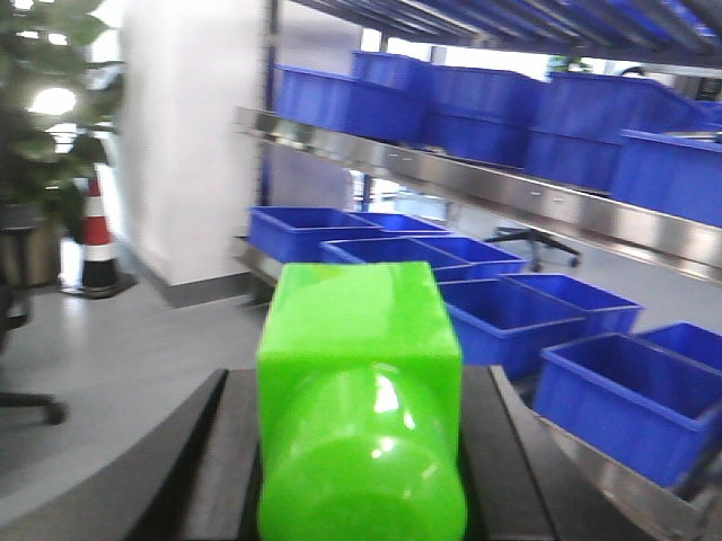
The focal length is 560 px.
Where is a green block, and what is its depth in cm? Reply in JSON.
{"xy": [359, 339], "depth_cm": 8.7}
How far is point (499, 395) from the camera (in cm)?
10.2
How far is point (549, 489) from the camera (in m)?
0.077
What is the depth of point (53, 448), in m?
1.754
